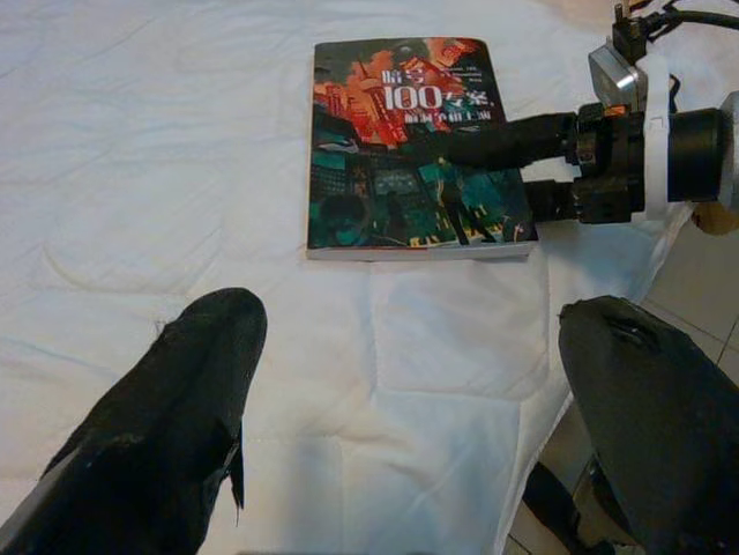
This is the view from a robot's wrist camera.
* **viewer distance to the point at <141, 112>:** 35 cm
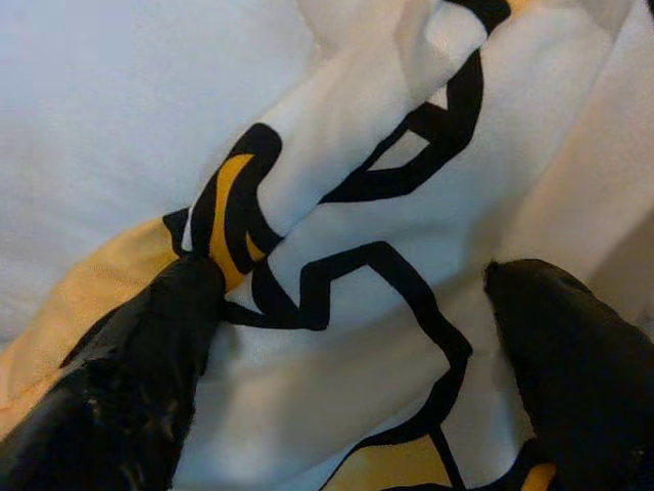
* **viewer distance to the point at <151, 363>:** 7 cm
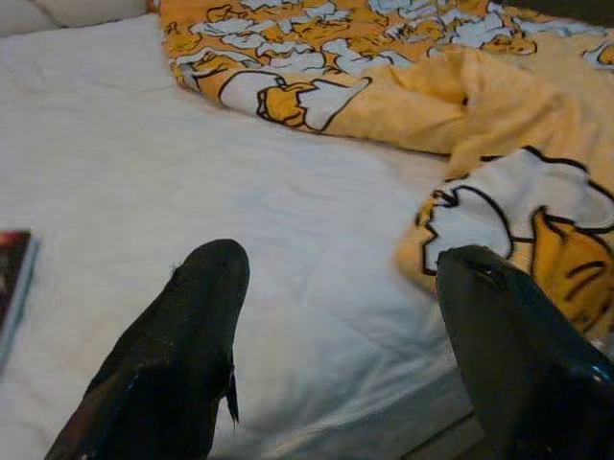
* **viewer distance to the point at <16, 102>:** 63 cm
